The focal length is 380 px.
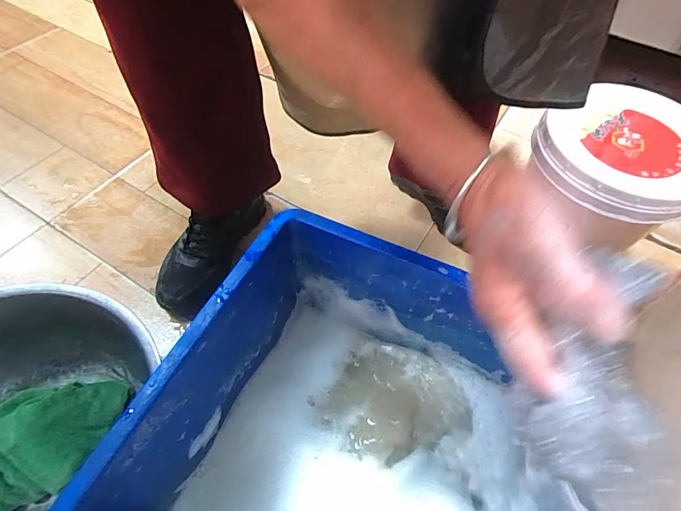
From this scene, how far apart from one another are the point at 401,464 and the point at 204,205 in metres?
0.46

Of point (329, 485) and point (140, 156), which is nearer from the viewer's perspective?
point (329, 485)

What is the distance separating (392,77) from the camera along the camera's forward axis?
231 mm

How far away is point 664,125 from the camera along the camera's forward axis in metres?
0.55

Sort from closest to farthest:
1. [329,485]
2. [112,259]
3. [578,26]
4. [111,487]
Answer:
[111,487] → [578,26] → [329,485] → [112,259]

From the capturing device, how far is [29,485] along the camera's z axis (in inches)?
18.49

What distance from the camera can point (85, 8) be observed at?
1257 millimetres

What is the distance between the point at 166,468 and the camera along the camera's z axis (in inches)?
15.06

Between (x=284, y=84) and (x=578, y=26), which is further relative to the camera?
(x=284, y=84)

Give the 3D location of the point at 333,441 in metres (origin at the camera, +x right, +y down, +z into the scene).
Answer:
(-0.008, 0.234, 0.479)

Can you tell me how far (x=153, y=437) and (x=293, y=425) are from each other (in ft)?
0.62

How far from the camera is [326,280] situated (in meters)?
0.52

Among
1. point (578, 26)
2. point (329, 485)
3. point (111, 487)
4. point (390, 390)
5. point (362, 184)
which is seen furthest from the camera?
point (362, 184)

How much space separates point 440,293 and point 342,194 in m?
0.41

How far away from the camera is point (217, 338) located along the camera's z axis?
0.39 metres

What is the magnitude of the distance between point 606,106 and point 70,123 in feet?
3.52

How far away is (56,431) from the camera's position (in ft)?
1.59

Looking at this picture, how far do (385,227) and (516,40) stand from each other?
1.355 ft

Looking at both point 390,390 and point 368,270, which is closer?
point 368,270

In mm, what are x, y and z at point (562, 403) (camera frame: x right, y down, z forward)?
(111, 74, 187)

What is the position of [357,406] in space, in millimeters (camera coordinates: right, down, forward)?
(24, 203, 510)

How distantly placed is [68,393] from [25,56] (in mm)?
991

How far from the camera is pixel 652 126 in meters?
0.56
